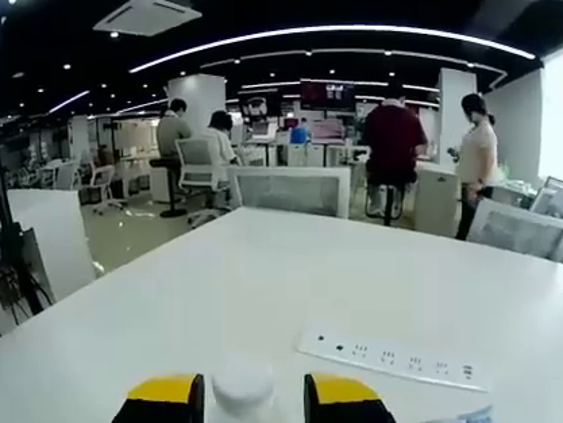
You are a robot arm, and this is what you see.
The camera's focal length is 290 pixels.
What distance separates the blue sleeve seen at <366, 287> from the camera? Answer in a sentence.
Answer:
I can't see the blue sleeve here.
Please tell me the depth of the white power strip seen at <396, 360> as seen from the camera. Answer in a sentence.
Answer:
The photo places the white power strip seen at <396, 360> at a depth of 13.5 inches.
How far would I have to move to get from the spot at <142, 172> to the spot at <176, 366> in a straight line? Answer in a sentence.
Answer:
Going straight from the spot at <142, 172> to the spot at <176, 366> covers 188.9 inches.
